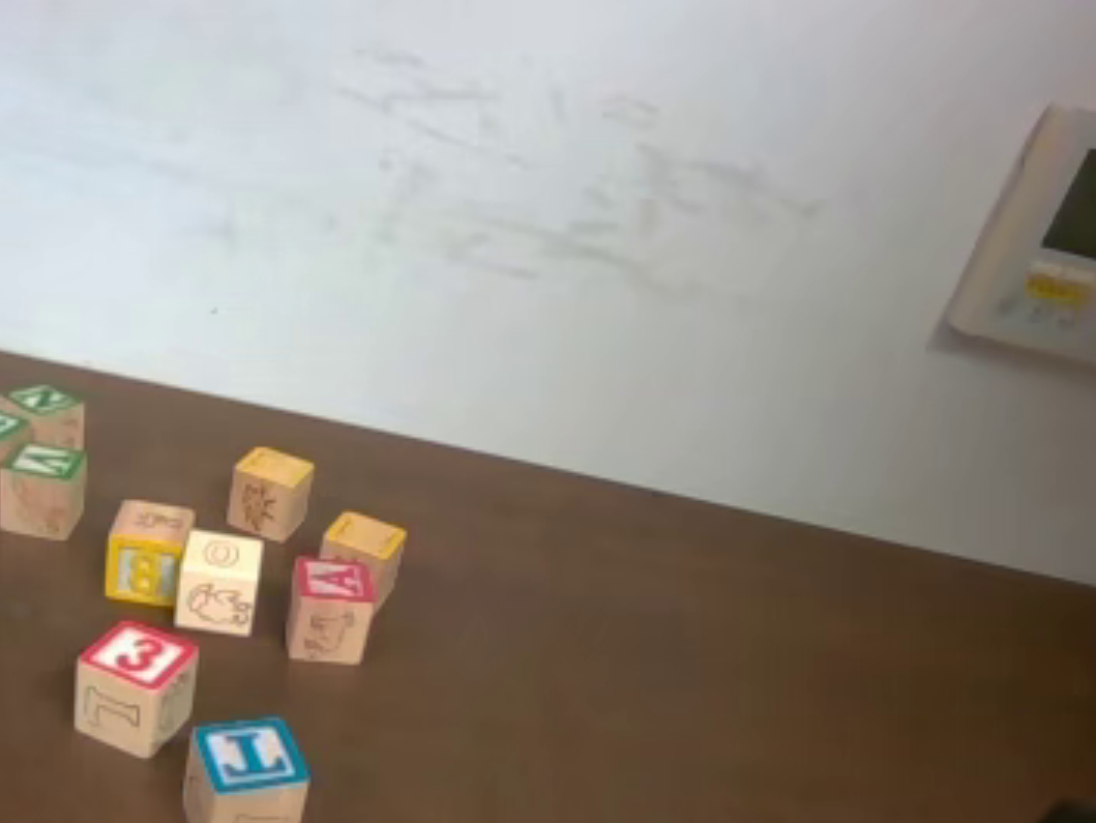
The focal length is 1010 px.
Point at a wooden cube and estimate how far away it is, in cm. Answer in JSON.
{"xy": [246, 762], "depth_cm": 30.5}
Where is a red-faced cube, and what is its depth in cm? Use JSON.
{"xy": [141, 666], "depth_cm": 33.2}
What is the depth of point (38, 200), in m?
0.557
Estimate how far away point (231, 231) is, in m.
0.565
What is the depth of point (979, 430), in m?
0.624
